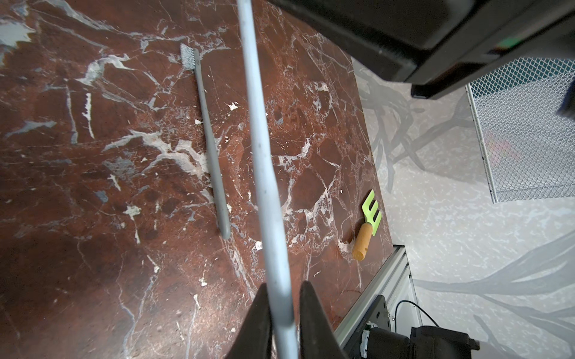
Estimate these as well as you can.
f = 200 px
Input: How far is the spot at pixel (100, 78) from where the picture was taken in mm?
Output: 154 mm
Input: How far off is the spot at pixel (58, 317) from whoever took this picture in mm?
Output: 121 mm
Input: Measure the straight-line distance from the spot at pixel (219, 291) to the spot at pixel (58, 317). In mm, please.
Output: 104 mm
